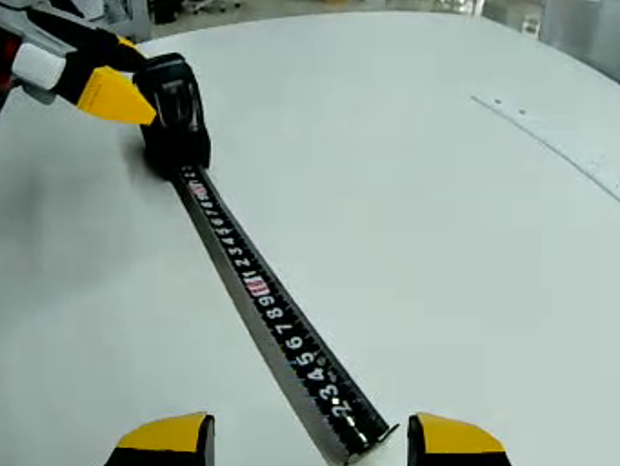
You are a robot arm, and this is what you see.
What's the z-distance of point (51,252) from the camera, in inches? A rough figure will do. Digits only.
9
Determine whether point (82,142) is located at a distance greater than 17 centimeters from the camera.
Yes
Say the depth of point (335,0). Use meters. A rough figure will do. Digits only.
3.84
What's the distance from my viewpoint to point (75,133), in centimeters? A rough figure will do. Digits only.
33
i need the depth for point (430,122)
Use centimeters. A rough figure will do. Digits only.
36
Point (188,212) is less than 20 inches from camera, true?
Yes
